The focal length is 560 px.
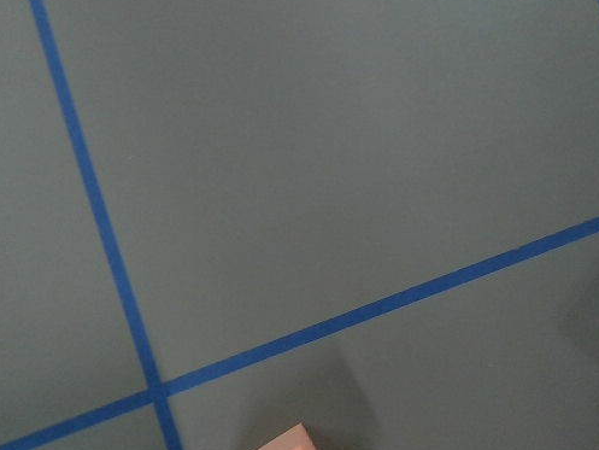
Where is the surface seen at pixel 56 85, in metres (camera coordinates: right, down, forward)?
(-0.180, -0.103, 0.409)

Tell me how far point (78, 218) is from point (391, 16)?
10.74 inches

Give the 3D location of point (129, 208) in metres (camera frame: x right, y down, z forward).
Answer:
(-0.122, -0.012, 0.398)

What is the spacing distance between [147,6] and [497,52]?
262mm

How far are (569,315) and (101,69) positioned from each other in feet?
1.242

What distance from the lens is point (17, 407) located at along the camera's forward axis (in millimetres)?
380

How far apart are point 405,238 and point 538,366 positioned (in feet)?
0.410

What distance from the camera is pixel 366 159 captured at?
405 mm

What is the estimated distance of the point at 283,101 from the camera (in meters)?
0.410

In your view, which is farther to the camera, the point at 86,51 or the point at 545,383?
the point at 86,51

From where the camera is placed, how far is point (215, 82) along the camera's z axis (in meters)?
0.411

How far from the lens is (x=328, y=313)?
0.390 m

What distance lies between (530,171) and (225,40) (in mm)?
242

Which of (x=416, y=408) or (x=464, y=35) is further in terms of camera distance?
(x=464, y=35)

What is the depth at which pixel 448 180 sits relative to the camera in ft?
1.323

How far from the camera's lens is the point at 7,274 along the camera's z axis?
391 millimetres

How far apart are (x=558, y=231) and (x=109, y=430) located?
1.122 feet

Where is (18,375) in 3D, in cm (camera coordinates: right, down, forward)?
(-19.5, 10.4, 38.2)

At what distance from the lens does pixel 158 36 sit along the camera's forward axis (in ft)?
1.360

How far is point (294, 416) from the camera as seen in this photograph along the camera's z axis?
38.1 cm

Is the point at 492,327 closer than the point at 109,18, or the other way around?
the point at 492,327
